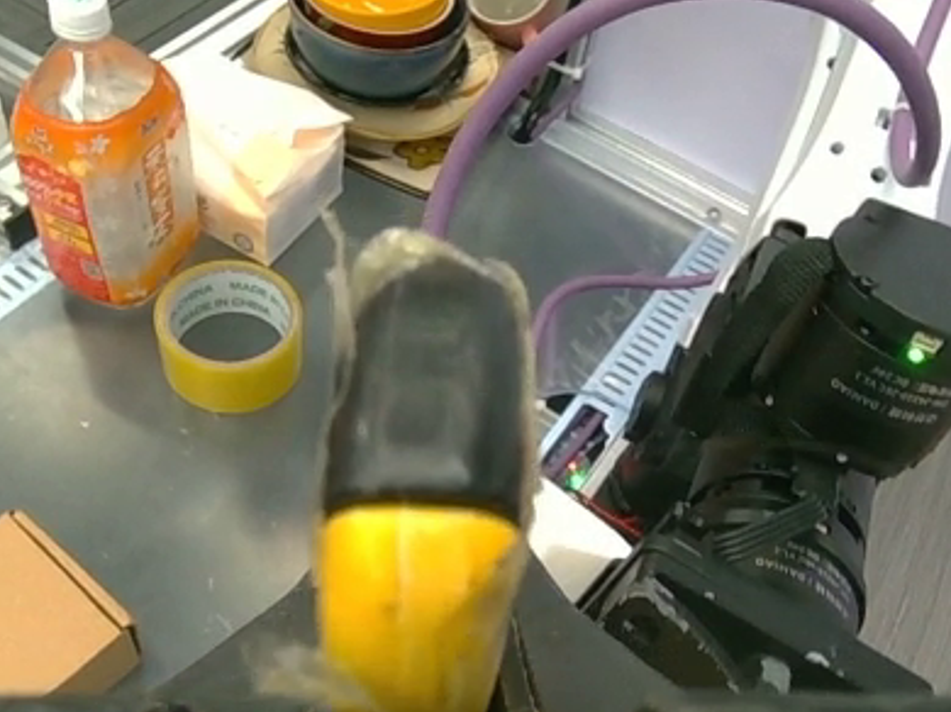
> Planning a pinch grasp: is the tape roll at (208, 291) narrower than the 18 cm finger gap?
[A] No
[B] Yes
B
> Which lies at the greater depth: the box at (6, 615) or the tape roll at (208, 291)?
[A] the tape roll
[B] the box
A
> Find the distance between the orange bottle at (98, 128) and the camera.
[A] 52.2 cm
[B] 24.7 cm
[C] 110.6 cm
A
